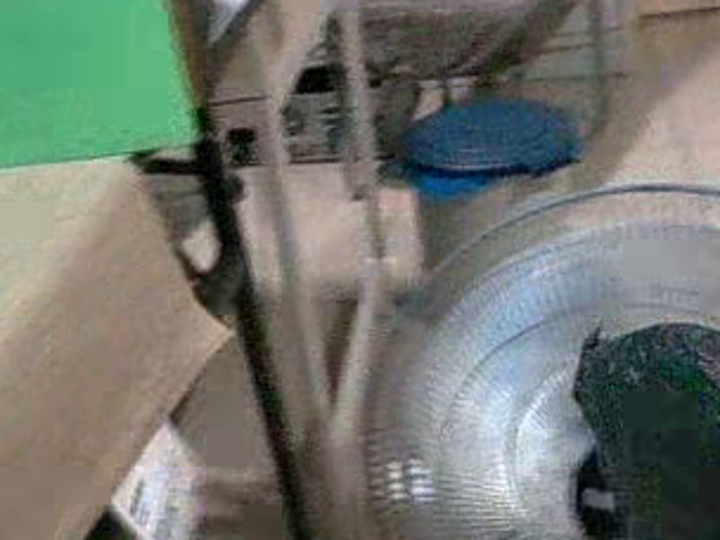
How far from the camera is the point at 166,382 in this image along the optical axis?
1.573 feet

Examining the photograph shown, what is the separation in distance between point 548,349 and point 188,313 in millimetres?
374

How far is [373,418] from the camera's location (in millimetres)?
826

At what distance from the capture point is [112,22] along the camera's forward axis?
439mm

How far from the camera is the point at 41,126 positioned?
473 mm

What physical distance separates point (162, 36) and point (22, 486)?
215 millimetres

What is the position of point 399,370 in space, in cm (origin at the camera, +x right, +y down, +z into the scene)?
(3.0, 8.4, 81.8)

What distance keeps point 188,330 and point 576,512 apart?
36.7cm

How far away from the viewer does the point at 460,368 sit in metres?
0.807

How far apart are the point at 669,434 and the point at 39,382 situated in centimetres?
32.9

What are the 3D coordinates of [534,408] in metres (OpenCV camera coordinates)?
(0.133, 0.109, 0.784)

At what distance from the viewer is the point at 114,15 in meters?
0.437

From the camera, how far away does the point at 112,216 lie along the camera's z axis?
1.480 ft

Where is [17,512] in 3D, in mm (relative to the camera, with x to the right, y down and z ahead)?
(-132, 94, 355)

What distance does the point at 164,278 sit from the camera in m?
0.488

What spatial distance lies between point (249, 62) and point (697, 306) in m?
0.496

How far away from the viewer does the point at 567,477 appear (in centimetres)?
74.7
